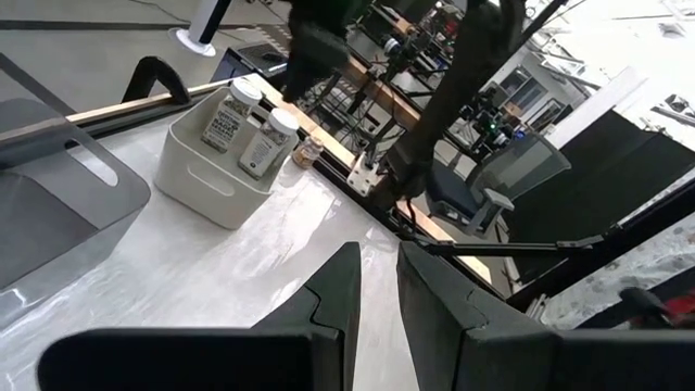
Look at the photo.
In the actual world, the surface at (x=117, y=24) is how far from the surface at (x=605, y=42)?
Straight-line distance, the surface at (x=117, y=24) to the surface at (x=605, y=42): 4.69 metres.

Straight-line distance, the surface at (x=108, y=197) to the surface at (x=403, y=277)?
The 3D distance between the surface at (x=108, y=197) and the surface at (x=403, y=277) comes to 0.33 metres.

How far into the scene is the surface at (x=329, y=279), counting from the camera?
In this image, the depth of the surface at (x=329, y=279) is roughly 0.08 metres.

